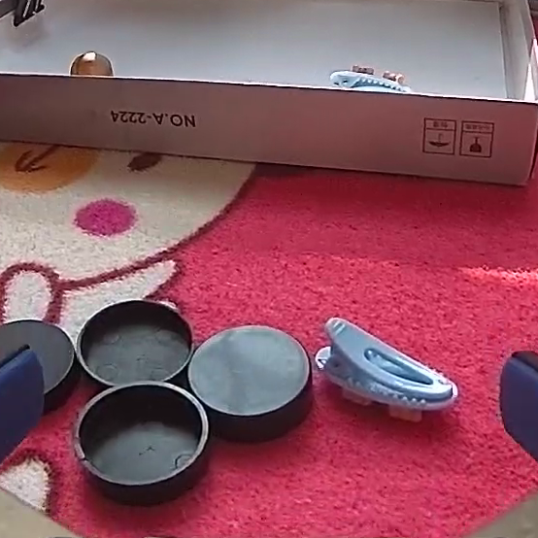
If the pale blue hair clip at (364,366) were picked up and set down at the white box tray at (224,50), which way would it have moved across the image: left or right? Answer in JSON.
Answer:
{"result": "left"}
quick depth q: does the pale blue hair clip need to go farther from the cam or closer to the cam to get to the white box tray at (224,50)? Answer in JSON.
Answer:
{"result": "farther"}
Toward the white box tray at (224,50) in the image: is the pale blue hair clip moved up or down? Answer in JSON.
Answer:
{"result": "up"}
